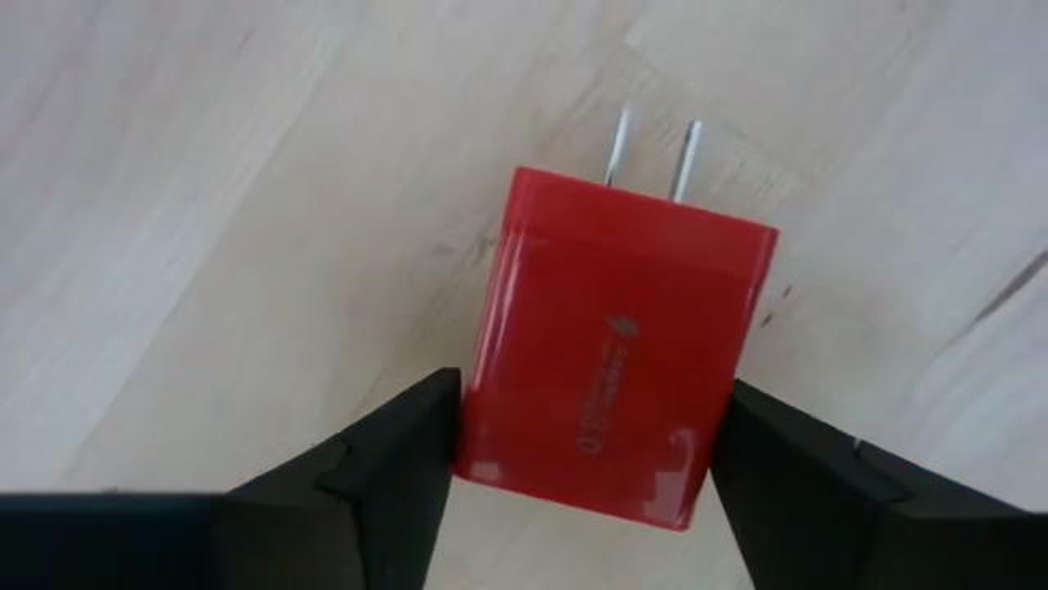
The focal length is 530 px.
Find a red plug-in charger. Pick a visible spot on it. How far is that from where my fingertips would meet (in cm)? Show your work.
Where the fingertips would meet: pixel (578, 392), depth ≈ 11.0 cm
Red plug-in charger: pixel (627, 276), depth ≈ 8.9 cm
Ahead = object depth - fingertip depth = 8.9 - 11.0 = -2.1 cm
Right of the fingertips ≈ 0.6 cm
Down from the fingertips ≈ -2.3 cm
Straight-line distance = sqrt(ahead^2 + right^2 + down^2) = sqrt((-2.1)^2 + 0.6^2 + (-2.3)^2) = 3.2 cm
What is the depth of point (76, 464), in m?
0.13
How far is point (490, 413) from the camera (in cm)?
9.3
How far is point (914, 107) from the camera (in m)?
0.11
